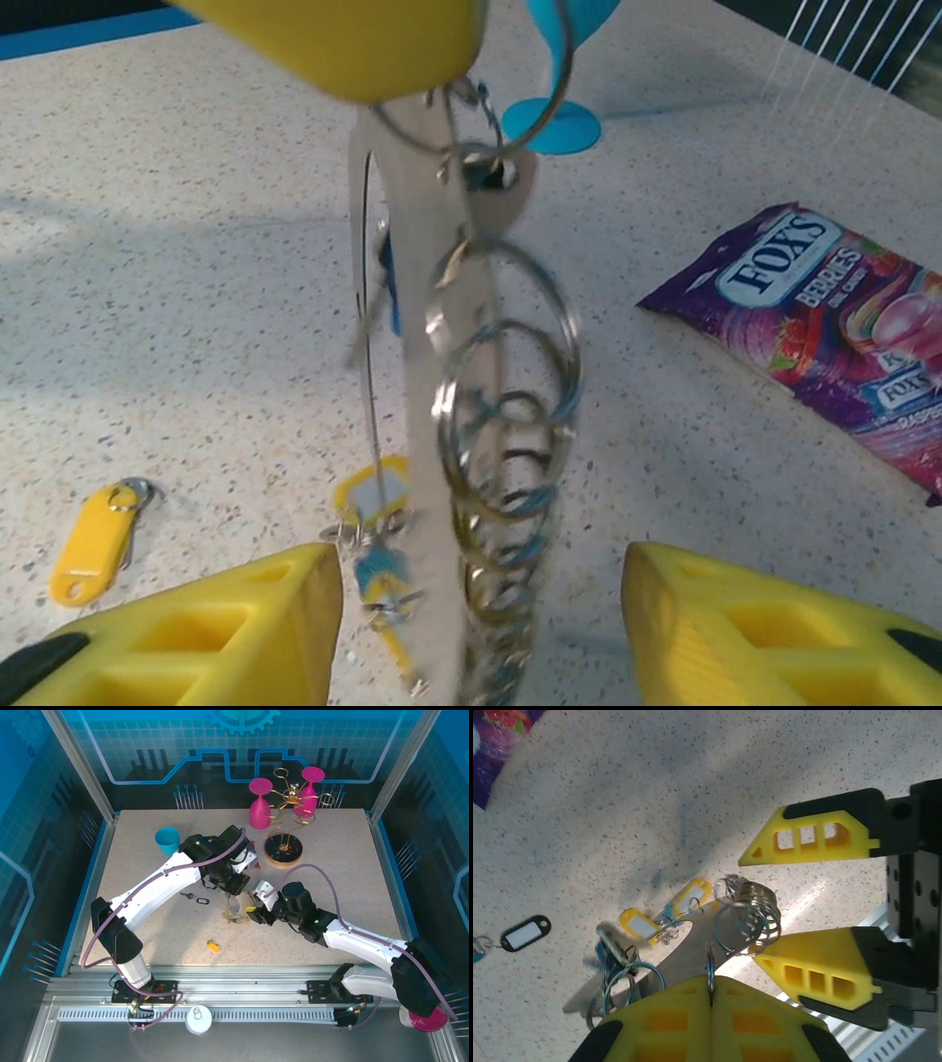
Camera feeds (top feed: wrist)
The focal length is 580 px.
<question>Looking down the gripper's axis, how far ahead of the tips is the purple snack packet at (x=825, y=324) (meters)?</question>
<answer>0.195m</answer>
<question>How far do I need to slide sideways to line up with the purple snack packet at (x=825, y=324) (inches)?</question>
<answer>right 6.8in</answer>
